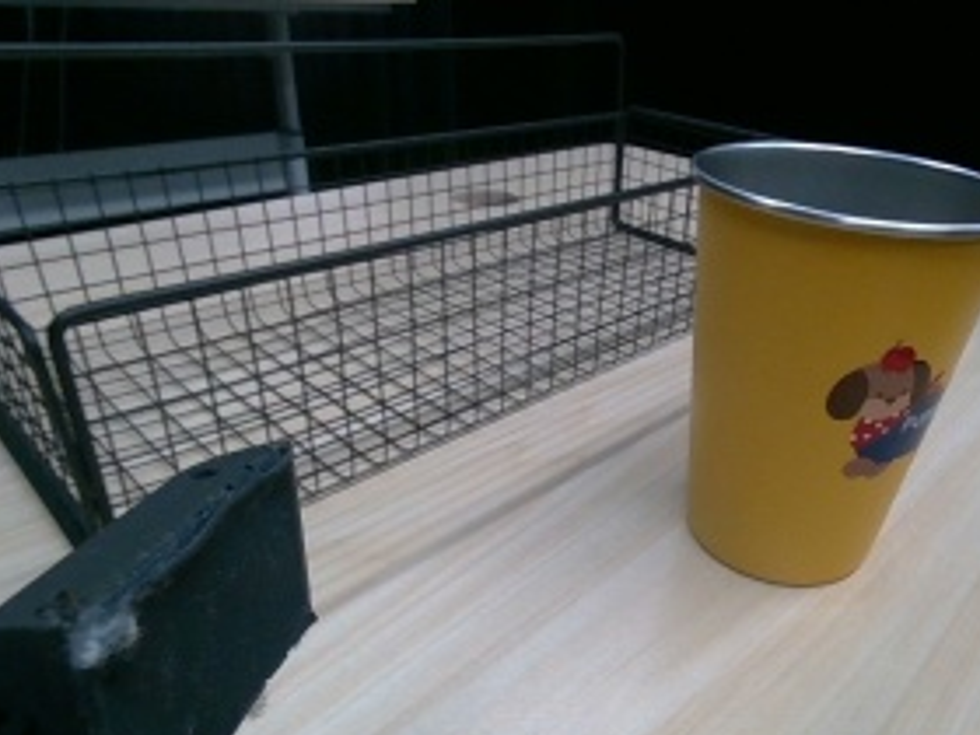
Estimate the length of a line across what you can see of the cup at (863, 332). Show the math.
Physical size ≈ 12.6 cm
Endpoints: (858, 566), (867, 147)
Apparent size = sqrt((867 - 858)^2 + (566 - 147)^2) = 419 px
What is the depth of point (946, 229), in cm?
15.7
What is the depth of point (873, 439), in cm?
19.2
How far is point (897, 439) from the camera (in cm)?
19.5
